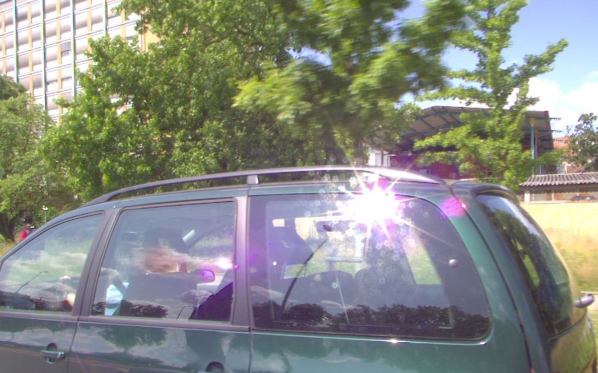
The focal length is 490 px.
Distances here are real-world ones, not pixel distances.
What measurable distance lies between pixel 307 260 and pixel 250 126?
1553 cm

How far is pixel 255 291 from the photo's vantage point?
3072 millimetres

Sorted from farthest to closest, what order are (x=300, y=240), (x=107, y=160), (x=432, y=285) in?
(x=107, y=160), (x=432, y=285), (x=300, y=240)

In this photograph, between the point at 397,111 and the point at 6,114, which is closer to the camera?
the point at 397,111

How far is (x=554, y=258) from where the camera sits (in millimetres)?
1495

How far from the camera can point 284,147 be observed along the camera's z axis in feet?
54.9

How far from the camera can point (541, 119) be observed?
37866mm

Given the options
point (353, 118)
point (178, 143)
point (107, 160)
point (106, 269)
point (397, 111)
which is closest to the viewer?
point (106, 269)

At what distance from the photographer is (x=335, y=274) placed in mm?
2093

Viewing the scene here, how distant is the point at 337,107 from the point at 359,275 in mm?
3444

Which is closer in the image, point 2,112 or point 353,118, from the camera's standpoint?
point 353,118

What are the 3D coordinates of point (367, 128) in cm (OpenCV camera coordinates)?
(71, -57, 515)

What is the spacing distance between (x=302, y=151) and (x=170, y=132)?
7247 millimetres

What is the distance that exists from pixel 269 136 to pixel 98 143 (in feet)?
17.7

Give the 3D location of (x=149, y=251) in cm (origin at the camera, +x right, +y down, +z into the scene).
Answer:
(-86, 36, 282)

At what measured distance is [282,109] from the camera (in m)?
5.29

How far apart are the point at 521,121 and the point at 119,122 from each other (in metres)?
11.9

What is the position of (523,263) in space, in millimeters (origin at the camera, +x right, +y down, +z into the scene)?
(661, 219, 1442)

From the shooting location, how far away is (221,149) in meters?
19.6

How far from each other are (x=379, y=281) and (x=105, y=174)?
15146 millimetres

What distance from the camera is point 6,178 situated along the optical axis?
1067 inches

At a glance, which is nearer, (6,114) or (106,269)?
(106,269)

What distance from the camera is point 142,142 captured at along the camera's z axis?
1622 centimetres
